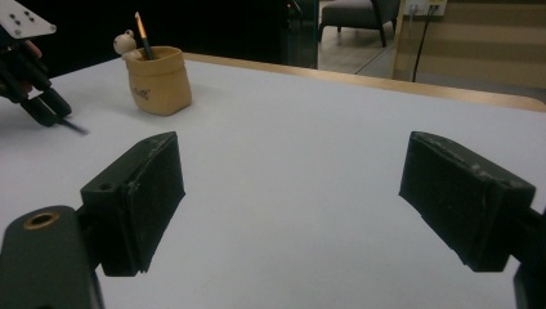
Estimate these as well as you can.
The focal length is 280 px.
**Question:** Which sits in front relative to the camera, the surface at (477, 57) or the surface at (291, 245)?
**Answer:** the surface at (291, 245)

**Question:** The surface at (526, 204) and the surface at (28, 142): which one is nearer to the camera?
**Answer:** the surface at (526, 204)

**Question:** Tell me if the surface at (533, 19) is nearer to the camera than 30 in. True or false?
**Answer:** false

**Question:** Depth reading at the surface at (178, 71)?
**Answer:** 14.6 in

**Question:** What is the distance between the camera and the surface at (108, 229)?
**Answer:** 2.7 in

